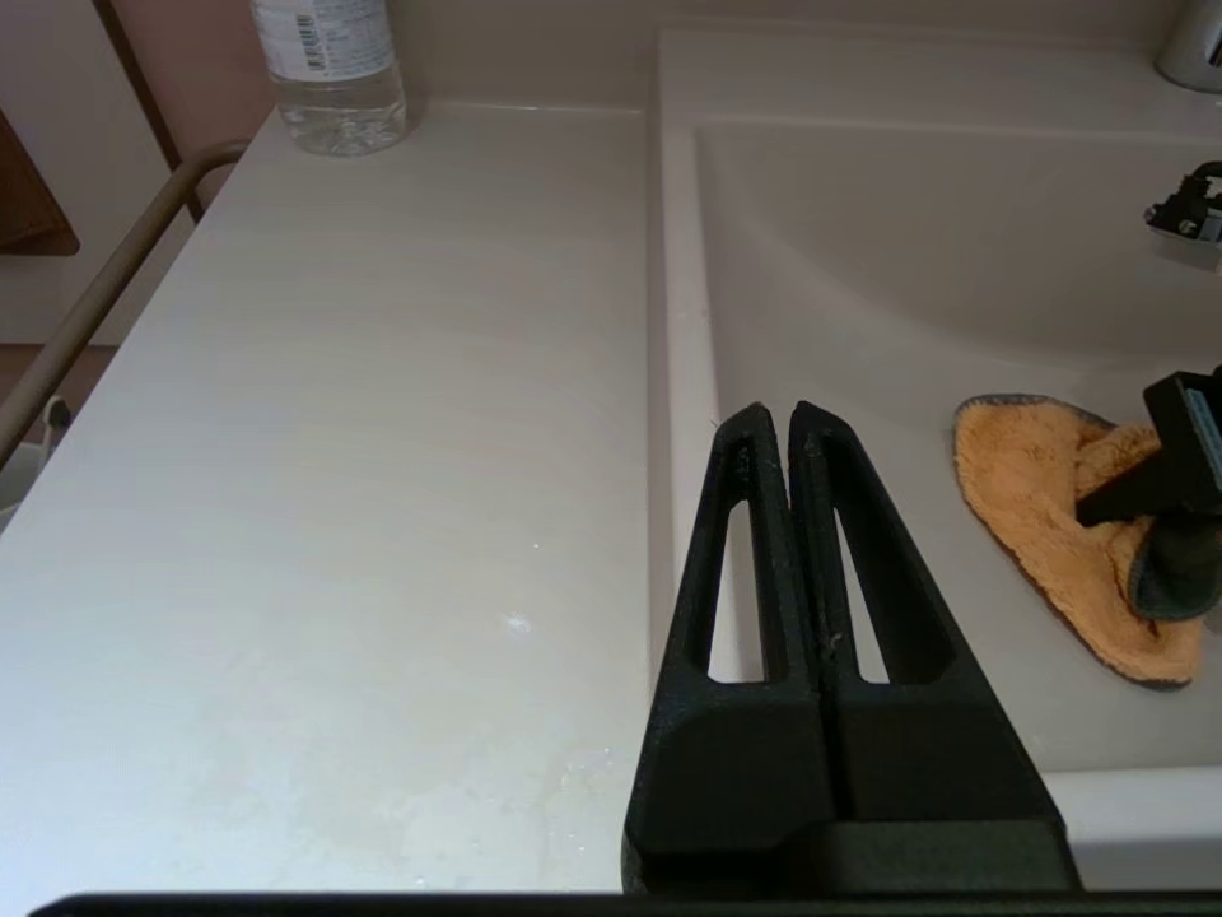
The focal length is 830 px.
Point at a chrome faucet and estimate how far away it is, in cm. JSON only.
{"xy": [1218, 59], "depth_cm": 44.6}
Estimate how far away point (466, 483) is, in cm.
31.8
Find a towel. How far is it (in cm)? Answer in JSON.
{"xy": [1128, 577], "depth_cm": 34.9}
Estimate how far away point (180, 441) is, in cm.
32.2
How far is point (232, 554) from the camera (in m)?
0.289
